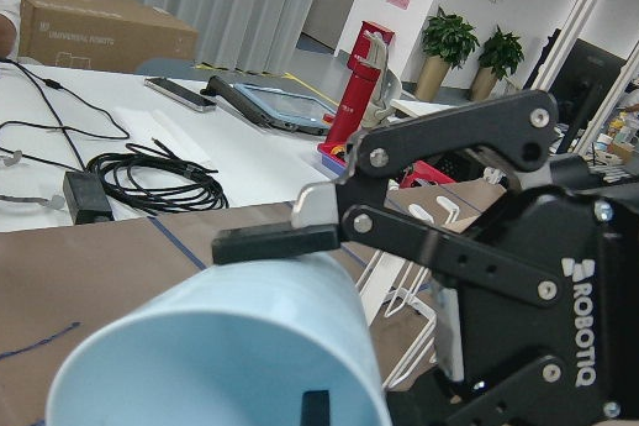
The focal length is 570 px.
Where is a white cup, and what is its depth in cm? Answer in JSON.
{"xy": [185, 389], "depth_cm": 18.5}
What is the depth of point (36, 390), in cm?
43.1
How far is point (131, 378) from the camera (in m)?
0.167
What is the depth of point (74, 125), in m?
1.024
